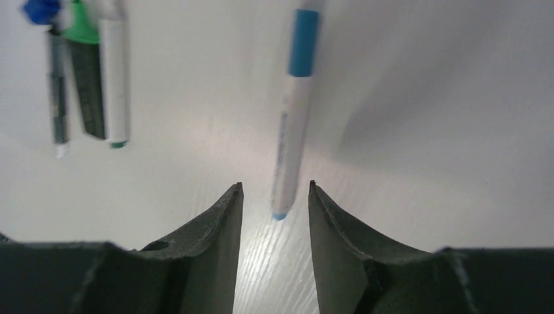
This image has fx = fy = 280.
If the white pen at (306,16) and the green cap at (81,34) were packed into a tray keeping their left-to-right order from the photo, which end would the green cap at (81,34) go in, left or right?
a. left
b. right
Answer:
a
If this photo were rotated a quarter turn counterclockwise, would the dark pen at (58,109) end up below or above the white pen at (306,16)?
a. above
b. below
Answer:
b
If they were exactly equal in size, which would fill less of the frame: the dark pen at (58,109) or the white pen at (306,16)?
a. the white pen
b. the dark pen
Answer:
b
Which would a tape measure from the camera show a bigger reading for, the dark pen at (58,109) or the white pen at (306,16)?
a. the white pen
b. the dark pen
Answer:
b
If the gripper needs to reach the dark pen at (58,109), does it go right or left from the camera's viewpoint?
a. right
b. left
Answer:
b
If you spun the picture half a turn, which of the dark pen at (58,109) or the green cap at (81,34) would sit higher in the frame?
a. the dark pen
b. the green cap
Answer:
a
